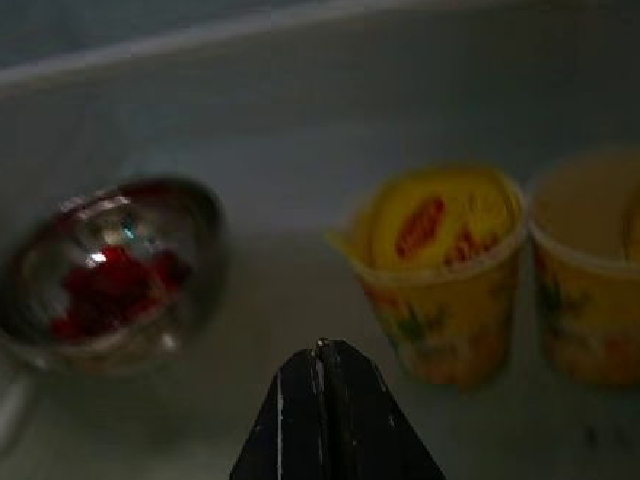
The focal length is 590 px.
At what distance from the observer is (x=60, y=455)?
383mm

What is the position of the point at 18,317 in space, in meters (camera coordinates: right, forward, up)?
(-0.205, 0.384, -0.052)

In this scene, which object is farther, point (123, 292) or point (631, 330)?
point (123, 292)

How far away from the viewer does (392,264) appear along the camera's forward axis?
0.316 metres

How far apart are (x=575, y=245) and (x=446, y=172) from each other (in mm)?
76

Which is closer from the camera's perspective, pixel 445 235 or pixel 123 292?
pixel 445 235

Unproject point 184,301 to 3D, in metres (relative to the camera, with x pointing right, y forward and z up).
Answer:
(-0.083, 0.356, -0.037)

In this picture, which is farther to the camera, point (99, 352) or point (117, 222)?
point (117, 222)

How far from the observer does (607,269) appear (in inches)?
10.14

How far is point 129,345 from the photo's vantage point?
0.340 m

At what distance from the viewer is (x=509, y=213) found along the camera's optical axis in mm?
294

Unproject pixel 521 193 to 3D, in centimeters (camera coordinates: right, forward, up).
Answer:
(9.5, 29.2, 2.2)

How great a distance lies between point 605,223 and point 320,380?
280mm

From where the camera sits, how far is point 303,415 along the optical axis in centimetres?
8.2

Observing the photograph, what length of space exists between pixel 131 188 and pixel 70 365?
154 millimetres

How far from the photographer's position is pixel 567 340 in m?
0.305

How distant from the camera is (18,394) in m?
0.414

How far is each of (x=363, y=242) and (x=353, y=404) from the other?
0.768ft

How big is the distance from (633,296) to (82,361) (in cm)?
28.8

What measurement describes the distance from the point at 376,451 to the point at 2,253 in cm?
41.5

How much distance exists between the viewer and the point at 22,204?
1.482 feet
